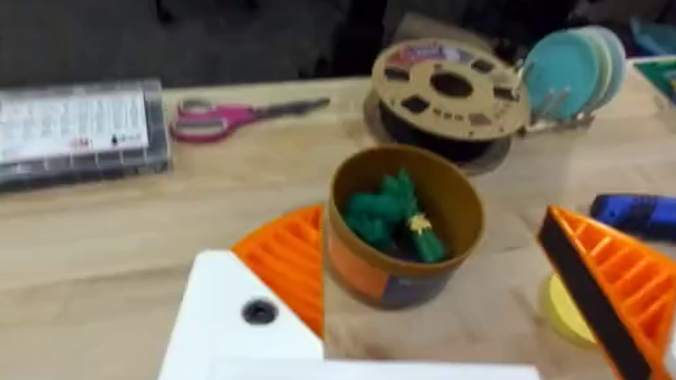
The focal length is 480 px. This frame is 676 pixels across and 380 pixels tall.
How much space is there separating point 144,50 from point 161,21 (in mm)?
259

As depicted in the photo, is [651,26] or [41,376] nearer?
[41,376]

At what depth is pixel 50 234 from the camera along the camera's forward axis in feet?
1.51

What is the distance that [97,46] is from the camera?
219.8 centimetres

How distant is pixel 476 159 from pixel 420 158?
0.17m

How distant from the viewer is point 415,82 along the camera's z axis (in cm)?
60.0

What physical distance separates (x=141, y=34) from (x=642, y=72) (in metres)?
2.16

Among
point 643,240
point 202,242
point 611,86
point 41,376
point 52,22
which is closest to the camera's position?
point 41,376

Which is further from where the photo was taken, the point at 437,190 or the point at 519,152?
the point at 519,152

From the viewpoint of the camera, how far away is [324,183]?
558 mm

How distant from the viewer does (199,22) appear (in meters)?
2.42

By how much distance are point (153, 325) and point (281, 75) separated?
192.9 centimetres

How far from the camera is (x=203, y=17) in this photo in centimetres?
246.0

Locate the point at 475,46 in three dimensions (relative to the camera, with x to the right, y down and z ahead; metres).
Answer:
(0.650, -0.681, 2.290)

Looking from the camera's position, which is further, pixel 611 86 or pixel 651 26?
pixel 651 26

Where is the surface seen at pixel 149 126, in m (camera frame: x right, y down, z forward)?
(-0.214, -0.073, 0.535)

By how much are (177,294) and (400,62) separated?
1.309ft

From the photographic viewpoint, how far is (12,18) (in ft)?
7.39

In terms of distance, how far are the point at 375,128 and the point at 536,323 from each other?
301 mm

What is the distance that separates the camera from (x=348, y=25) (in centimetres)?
145.8

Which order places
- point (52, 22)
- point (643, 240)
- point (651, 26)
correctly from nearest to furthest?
point (643, 240), point (651, 26), point (52, 22)

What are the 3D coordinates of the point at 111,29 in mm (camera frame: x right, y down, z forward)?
(-1107, -786, 2298)

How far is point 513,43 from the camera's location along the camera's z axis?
244.5 cm
